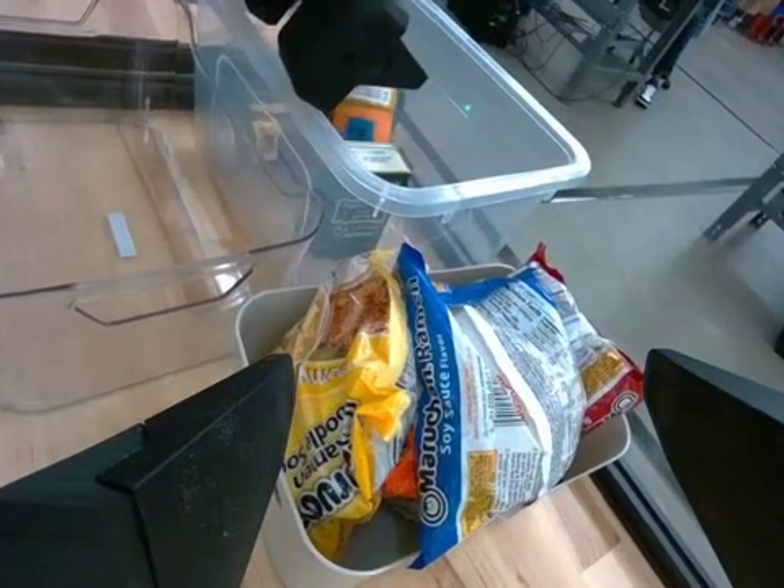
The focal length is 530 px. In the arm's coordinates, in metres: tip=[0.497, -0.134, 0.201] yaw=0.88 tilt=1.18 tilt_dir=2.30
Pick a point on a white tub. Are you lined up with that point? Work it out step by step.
White tub: pixel (280, 319)
Going straight down, the gripper lands: below the picture
Offset right in the picture ≈ -0.046 m
Offset up in the picture ≈ 0.112 m
Picture right, in the arm's axes = (cos(yaw), sin(yaw)) = (cos(0.88), sin(0.88)) = (0.637, 0.771)
Picture up, in the arm's axes = (-sin(yaw), cos(yaw)) = (-0.771, 0.637)
Move = offset right * picture right + offset up * picture up = -0.046 * (0.637, 0.771) + 0.112 * (-0.771, 0.637) = (-0.116, 0.036) m
Goal = tip + move = (0.497, -0.134) + (-0.116, 0.036) = (0.381, -0.098) m
Distance to move = sqrt((-0.116)^2 + 0.036^2) = 0.121 m
Lined up (within 0.02 m)? 0.121 >= 0.02, so no
